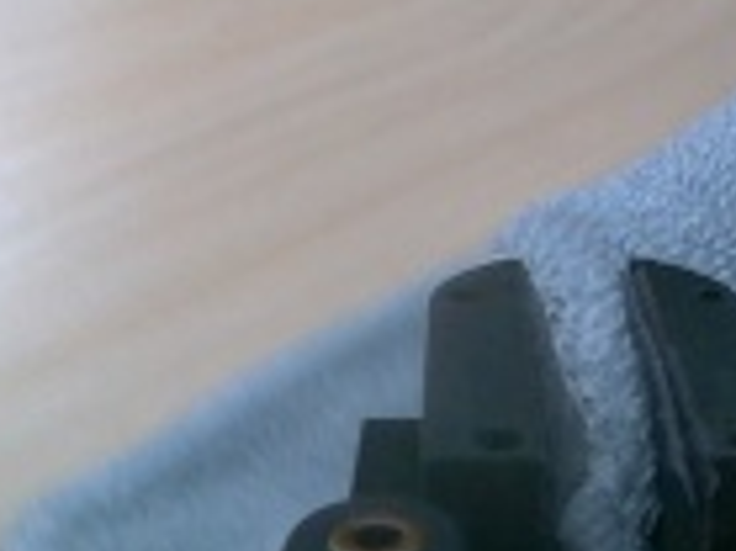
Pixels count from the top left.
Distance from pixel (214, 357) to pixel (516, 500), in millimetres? roughly 206 millimetres
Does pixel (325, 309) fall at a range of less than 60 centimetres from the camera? yes
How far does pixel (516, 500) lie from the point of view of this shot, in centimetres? Roughly 7.6 centimetres.
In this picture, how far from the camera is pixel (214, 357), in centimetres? About 27.6 centimetres.
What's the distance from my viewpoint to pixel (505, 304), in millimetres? I'd say 98 millimetres.
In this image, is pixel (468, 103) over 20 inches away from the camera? no
